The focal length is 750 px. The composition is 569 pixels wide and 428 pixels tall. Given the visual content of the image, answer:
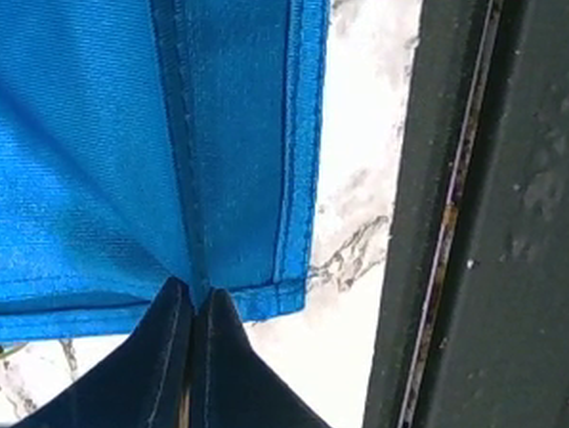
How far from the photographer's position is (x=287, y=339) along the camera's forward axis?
0.19 meters

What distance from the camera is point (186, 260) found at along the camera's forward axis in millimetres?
173

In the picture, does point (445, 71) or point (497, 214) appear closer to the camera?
point (445, 71)

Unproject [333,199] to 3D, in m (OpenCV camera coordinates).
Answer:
(0.011, -0.003, 0.174)

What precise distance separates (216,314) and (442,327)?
0.310 feet

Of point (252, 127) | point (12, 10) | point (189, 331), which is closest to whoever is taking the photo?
point (189, 331)

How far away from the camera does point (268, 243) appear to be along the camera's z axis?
0.18m

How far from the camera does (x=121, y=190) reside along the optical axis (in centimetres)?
16.2

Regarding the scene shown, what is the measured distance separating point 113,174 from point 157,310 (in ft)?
0.15

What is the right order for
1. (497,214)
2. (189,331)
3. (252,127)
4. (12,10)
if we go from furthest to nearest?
1. (497,214)
2. (252,127)
3. (12,10)
4. (189,331)

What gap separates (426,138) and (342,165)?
0.065ft

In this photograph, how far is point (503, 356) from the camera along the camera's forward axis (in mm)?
206

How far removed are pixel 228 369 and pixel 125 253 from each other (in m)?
0.08

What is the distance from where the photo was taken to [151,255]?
0.17m

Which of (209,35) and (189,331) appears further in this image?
(209,35)

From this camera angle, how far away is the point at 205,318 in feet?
0.40

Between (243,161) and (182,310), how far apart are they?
50 millimetres

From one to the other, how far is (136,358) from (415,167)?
94 mm

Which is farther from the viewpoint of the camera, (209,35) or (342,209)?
(342,209)

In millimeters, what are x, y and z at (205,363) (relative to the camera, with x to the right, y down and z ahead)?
(-11, 20, 99)

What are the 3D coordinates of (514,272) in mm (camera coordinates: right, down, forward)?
(58, 15, 194)

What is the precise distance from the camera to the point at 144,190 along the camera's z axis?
0.16 m

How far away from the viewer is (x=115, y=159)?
0.16 metres
